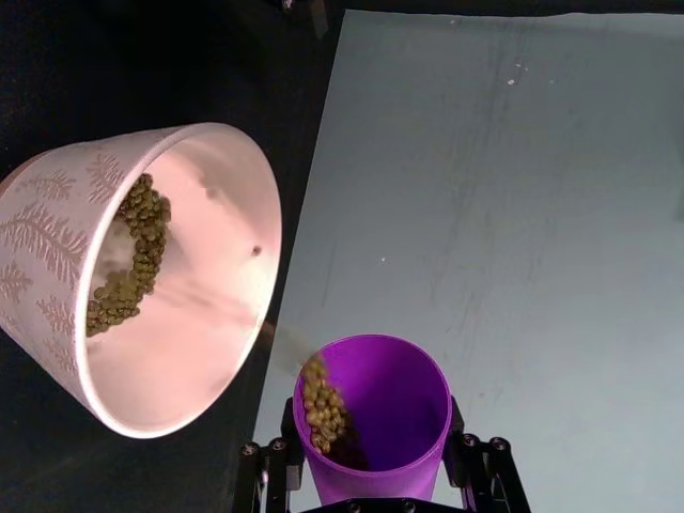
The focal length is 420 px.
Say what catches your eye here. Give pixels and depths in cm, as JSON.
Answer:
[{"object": "bowl", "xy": [202, 299], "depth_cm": 24.0}, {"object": "cup", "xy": [385, 405], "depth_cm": 16.8}]

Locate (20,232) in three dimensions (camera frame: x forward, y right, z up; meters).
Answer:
(0.138, -0.106, 0.008)

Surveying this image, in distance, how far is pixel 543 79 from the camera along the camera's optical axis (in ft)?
2.128

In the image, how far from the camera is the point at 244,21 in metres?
0.286

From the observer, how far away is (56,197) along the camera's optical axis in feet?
0.443

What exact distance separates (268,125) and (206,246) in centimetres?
14.7

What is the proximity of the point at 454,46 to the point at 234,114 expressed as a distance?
524 mm

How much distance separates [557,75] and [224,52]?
0.570m

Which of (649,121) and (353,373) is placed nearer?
(353,373)

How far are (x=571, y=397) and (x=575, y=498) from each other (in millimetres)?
157

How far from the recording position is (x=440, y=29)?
68.8 centimetres

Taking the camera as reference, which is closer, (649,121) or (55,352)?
(55,352)

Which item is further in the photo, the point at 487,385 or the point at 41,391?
the point at 487,385

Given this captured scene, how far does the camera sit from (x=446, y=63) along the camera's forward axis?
687mm

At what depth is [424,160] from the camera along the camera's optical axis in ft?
2.289

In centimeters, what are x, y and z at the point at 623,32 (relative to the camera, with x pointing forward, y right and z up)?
(61.8, 41.9, 33.3)

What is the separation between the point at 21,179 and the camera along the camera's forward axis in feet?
0.507

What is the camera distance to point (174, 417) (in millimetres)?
181
